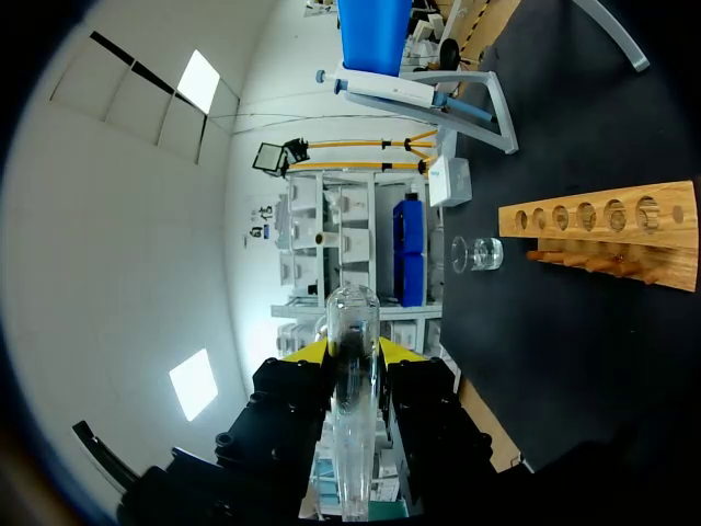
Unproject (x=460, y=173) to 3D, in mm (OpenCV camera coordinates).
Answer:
(238, -186, 461)

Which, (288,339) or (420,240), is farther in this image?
(288,339)

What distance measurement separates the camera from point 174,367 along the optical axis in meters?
1.405

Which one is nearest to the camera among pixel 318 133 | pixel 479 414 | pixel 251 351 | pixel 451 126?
pixel 451 126

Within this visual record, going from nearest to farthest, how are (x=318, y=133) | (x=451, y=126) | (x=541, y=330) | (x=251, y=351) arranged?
1. (x=541, y=330)
2. (x=451, y=126)
3. (x=318, y=133)
4. (x=251, y=351)

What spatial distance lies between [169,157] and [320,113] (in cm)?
170.1

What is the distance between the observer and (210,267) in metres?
2.156

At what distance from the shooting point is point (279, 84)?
228.0 cm

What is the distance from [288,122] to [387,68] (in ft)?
8.577

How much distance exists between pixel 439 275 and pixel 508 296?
5.891 ft

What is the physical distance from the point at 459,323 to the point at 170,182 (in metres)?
2.241

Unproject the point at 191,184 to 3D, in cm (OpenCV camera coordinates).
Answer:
(-159.0, -69.3, 175.2)

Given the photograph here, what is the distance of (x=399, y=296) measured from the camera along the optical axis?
215.1 centimetres

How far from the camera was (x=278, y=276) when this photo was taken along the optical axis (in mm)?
2404

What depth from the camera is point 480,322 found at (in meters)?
0.431

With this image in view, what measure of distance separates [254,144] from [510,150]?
277.0 centimetres

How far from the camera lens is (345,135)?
7.434 ft

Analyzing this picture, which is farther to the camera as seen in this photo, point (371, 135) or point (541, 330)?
point (371, 135)

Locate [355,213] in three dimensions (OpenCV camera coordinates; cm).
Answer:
(0.2, -34.0, 180.9)

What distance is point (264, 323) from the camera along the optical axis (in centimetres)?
244.6

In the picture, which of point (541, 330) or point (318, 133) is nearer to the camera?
point (541, 330)

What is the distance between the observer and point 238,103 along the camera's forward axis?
231.2cm

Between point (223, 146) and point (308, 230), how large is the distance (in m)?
1.649
